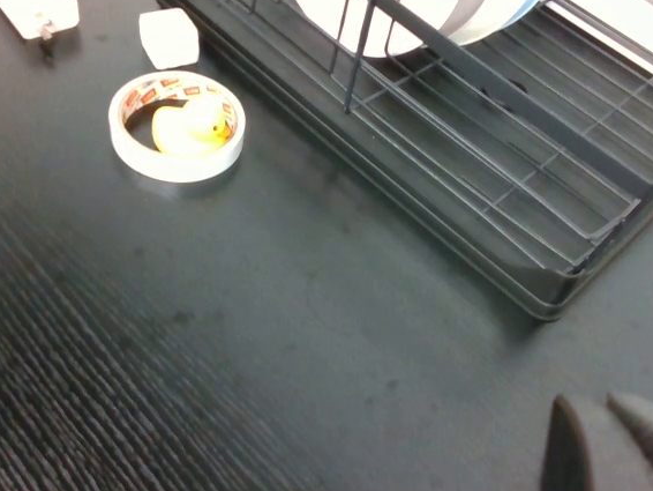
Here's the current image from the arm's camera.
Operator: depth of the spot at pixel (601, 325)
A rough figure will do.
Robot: 19 inches.
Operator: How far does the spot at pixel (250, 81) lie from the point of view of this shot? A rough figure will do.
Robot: 22 inches.
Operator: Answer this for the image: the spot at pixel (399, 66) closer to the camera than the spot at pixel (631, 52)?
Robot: Yes.
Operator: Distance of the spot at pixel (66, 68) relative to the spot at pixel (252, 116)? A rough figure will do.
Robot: 6 inches.
